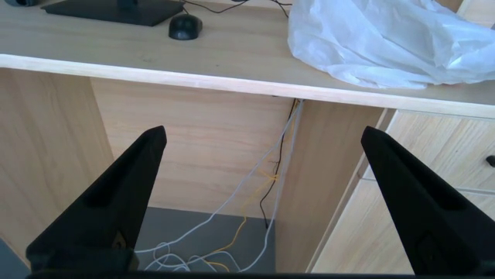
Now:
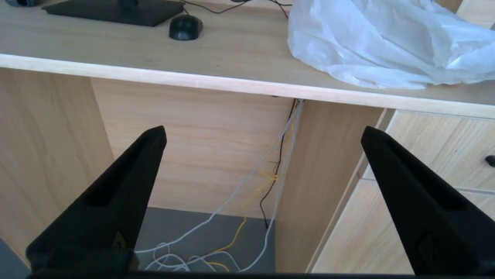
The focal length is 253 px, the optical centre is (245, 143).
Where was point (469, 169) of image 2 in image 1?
[470, 169]
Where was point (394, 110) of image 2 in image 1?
[394, 110]
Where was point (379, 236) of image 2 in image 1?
[379, 236]
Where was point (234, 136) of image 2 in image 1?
[234, 136]
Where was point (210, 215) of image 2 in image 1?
[210, 214]
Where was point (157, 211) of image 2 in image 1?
[157, 211]
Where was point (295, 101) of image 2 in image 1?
[295, 100]
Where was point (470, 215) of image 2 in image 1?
on the gripper
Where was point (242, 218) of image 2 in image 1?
[242, 217]
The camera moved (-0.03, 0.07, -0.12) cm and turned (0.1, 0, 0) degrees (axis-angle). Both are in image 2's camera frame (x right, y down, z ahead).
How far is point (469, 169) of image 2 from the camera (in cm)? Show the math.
In image 1: (470, 169)
Lens distortion: small
Corrected for the turn = (470, 169) rotated by (-0.1, 0, 0) degrees = (470, 169)
Shift in x = 470 − 469 = 1 px, too small to triangulate
Depth ≈ 38.6 cm
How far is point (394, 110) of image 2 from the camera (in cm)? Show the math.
In image 1: (394, 110)
Lens distortion: small
Corrected for the turn = (394, 110) rotated by (-0.1, 0, 0) degrees = (394, 110)
Shift in x = 394 − 394 = 0 px, too small to triangulate
Depth ≈ 33.7 cm
